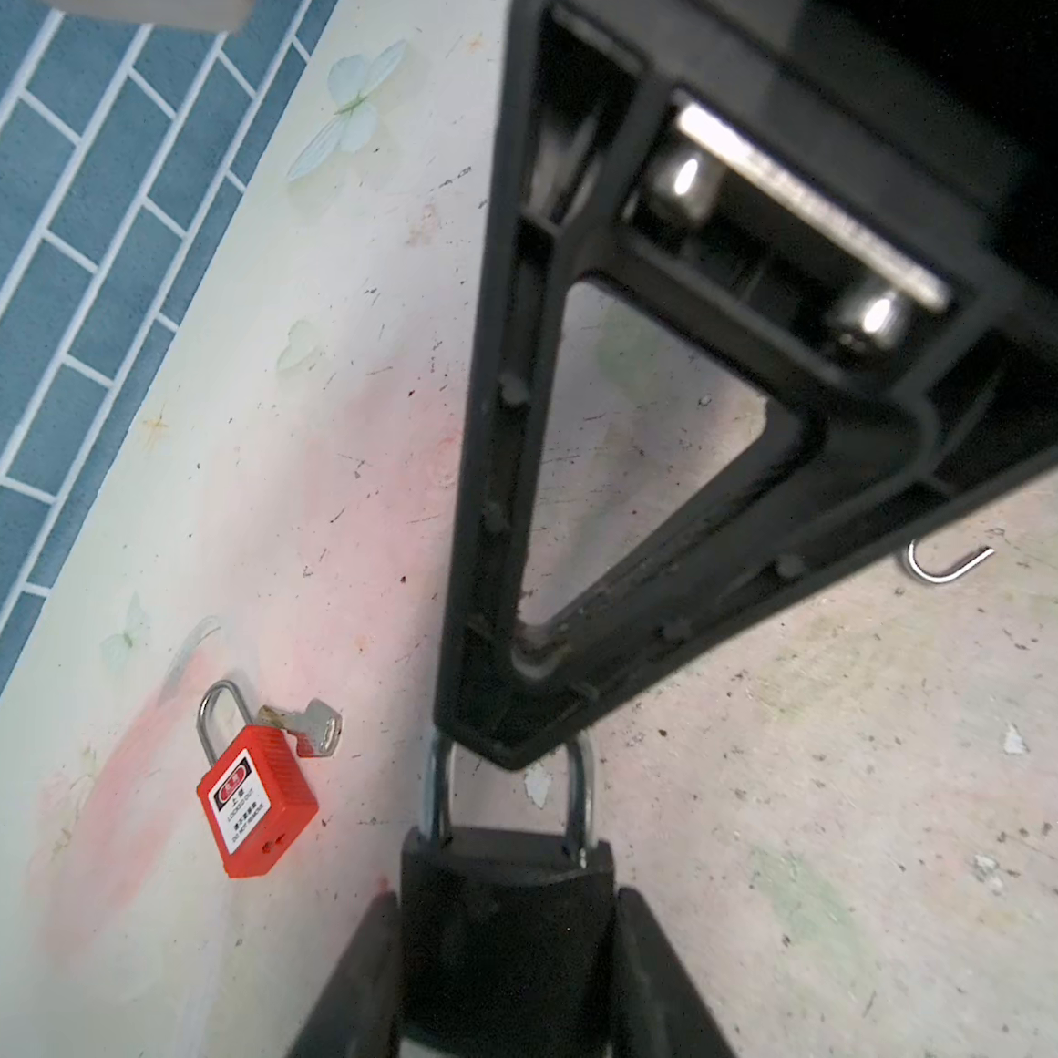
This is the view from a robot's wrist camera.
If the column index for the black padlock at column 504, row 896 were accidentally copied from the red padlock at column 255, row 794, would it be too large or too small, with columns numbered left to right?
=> too small
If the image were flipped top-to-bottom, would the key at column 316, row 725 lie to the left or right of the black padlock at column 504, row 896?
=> left
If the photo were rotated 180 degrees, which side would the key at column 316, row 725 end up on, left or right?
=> right
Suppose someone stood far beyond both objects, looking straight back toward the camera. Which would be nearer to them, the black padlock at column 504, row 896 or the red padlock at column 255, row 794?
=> the red padlock
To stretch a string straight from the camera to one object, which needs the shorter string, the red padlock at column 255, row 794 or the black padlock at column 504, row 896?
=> the black padlock
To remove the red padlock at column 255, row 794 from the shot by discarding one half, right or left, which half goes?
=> left
